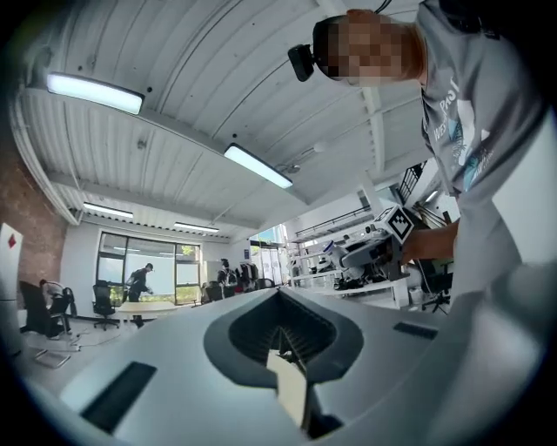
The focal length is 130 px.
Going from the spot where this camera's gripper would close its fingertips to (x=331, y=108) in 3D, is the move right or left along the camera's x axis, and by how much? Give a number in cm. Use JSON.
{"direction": "right", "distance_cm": 76.7}

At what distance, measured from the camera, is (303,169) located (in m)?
2.82

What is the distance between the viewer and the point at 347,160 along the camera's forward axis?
2.76 metres

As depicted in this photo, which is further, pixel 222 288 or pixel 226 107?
pixel 222 288

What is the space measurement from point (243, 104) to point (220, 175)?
4.714ft

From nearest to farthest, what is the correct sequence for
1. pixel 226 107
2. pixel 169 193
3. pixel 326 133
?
pixel 226 107 < pixel 326 133 < pixel 169 193

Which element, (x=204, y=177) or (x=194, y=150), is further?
(x=204, y=177)

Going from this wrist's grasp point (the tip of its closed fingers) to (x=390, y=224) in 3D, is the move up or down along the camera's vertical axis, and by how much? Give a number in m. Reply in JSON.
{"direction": "up", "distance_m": 0.051}

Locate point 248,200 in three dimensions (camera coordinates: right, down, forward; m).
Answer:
(-0.864, -0.630, 3.617)

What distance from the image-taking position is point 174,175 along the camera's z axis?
2011 millimetres

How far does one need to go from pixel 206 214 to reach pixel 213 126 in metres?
2.59

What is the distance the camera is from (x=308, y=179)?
3236 mm

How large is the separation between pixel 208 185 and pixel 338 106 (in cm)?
281.4

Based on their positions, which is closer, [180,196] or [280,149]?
[280,149]

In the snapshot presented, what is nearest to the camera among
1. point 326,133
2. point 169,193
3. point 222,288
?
point 326,133

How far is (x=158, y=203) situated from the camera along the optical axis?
2.47 meters

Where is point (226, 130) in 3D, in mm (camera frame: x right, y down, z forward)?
(-745, -1322, 1567)

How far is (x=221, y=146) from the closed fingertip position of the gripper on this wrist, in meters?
2.15

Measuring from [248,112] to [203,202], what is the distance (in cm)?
248.7

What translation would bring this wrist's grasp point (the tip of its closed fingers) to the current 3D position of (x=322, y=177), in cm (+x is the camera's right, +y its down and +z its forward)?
(113.4, -126.6, 316.1)

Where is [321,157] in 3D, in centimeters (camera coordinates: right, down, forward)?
(89.4, -139.1, 253.0)

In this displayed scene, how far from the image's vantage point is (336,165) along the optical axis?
2.90 metres

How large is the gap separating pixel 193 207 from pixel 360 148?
438.2 centimetres

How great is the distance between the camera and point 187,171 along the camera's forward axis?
2.03 metres

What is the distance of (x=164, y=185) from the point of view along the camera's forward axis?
2.11 meters

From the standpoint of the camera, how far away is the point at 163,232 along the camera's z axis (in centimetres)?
386.0

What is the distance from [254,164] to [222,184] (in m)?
1.24
